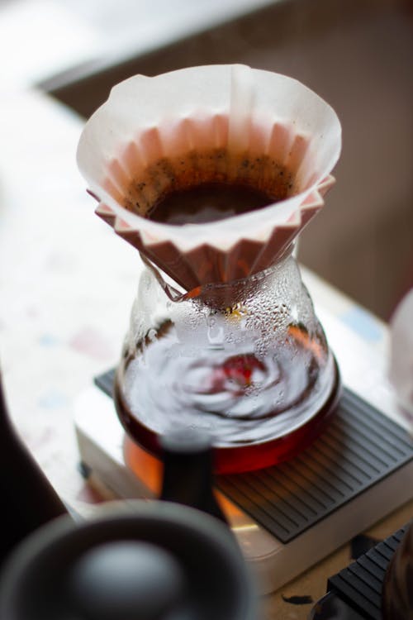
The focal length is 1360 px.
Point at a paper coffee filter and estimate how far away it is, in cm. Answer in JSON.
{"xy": [209, 150], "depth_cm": 65.7}
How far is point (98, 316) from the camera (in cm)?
85.2
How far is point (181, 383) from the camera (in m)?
0.674
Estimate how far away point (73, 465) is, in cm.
73.9
